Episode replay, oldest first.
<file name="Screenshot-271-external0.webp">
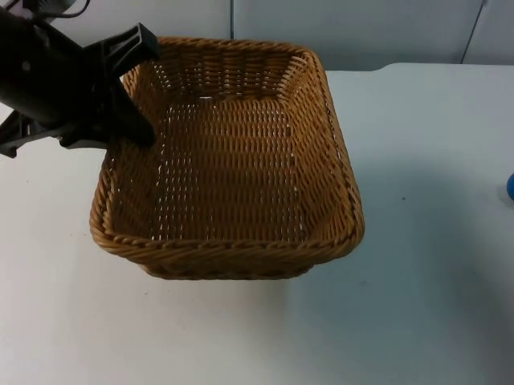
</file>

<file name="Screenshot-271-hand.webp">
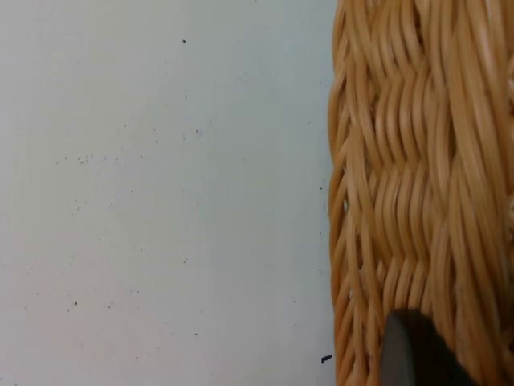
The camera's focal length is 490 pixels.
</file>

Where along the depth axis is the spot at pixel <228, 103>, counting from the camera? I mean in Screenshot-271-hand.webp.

~9.9 inches

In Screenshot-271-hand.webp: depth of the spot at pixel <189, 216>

~9.7 inches

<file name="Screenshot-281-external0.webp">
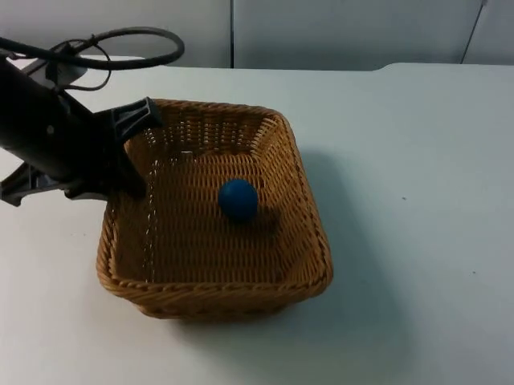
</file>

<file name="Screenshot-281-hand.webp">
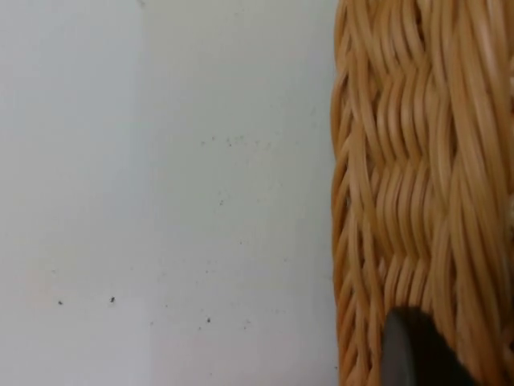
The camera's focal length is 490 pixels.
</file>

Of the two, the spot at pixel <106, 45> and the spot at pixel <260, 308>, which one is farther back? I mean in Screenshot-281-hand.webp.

The spot at pixel <260, 308>

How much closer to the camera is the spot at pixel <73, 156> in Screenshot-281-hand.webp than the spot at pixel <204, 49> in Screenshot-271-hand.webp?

3.8 inches

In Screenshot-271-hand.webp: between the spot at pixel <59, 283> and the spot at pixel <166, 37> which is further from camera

The spot at pixel <166, 37>

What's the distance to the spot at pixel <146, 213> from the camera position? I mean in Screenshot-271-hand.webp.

~9.2 inches

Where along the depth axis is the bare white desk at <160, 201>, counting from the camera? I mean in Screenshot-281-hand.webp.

~6.4 inches

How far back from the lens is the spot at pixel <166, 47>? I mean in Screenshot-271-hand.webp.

~9.5 inches

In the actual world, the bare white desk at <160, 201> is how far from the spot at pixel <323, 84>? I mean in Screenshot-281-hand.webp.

~3.0 inches

